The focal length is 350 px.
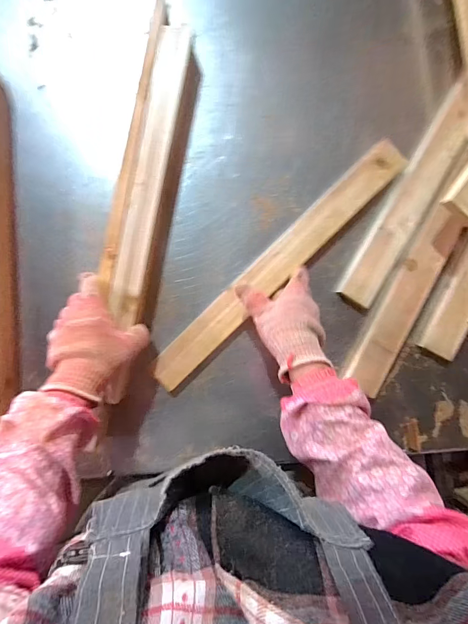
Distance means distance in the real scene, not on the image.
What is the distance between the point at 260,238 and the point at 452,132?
0.340 meters

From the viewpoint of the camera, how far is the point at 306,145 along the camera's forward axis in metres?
0.536

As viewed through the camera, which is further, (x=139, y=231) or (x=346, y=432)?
(x=139, y=231)

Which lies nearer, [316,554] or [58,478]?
[316,554]

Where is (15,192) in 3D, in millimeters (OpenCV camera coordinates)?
(-311, -170, 500)

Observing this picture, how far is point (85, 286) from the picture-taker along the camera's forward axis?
1.491 ft

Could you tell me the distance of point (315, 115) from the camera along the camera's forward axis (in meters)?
0.529

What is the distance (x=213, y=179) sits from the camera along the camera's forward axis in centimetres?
52.0

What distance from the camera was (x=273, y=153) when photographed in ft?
1.730

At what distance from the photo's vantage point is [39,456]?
1.121ft

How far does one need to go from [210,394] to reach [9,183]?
1.362ft

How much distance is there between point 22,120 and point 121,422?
470mm

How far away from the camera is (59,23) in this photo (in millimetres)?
501

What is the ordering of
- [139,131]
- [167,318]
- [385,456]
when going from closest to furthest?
1. [385,456]
2. [139,131]
3. [167,318]

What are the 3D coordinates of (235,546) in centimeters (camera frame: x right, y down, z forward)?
(0.1, 14.8, 22.3)

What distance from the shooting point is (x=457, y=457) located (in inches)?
30.80

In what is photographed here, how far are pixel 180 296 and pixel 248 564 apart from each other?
1.224 feet

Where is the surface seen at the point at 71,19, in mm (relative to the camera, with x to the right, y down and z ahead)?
(-232, -419, 503)

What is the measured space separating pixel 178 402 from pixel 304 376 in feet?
0.721

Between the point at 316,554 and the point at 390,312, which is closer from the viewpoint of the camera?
the point at 316,554

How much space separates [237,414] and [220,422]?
0.095ft

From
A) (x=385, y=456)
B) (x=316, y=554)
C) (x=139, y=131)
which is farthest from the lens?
(x=139, y=131)

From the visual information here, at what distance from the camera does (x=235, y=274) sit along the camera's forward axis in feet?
1.764
